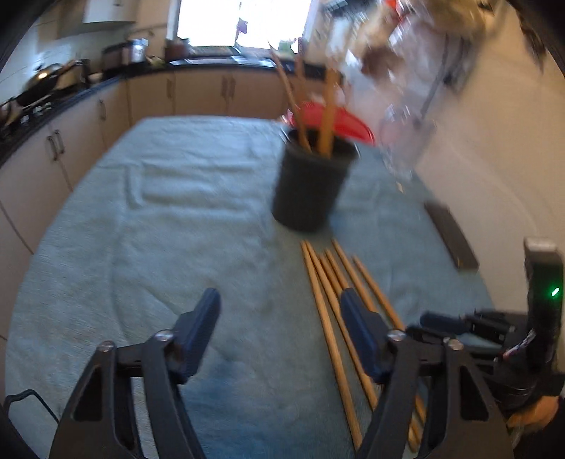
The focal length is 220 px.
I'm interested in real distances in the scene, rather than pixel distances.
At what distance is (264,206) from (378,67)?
97.1 centimetres

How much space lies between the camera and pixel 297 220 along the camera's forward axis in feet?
0.775

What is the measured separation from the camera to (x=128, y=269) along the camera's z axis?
172mm

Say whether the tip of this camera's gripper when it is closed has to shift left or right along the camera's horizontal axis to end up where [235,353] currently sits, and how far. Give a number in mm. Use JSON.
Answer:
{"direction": "left", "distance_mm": 36}

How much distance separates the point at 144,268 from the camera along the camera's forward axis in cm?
17.9

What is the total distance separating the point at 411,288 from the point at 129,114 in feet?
5.666

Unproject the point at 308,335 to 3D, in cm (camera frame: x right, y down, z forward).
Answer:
(2.3, 8.7, 17.2)

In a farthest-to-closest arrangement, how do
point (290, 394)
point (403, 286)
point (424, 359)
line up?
1. point (403, 286)
2. point (290, 394)
3. point (424, 359)

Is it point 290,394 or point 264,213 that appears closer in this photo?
point 290,394

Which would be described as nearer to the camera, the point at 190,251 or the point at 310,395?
the point at 310,395

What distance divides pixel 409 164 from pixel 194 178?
43.9 cm

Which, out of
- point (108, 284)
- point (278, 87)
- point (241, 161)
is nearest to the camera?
point (108, 284)

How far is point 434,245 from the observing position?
291 mm

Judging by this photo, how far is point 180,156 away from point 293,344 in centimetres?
31.5

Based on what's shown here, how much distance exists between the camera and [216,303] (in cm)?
10.9

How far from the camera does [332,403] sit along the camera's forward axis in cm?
13.3

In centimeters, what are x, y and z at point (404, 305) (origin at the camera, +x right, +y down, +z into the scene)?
(14.0, 7.9, 20.8)

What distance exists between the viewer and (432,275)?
0.247 m

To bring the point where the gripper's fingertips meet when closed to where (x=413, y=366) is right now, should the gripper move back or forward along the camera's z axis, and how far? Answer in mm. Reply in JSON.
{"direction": "back", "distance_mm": 76}

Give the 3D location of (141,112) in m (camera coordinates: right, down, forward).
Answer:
(-0.957, -0.843, 1.084)

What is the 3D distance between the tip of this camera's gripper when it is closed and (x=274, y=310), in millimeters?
61

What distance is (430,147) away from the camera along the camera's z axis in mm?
517

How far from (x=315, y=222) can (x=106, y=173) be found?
33.1 cm

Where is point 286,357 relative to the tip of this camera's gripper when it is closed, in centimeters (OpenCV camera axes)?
(0.5, 6.4, 2.6)

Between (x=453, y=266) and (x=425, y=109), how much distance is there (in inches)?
21.57

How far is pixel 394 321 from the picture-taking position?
0.189 metres

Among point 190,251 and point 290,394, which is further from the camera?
point 190,251
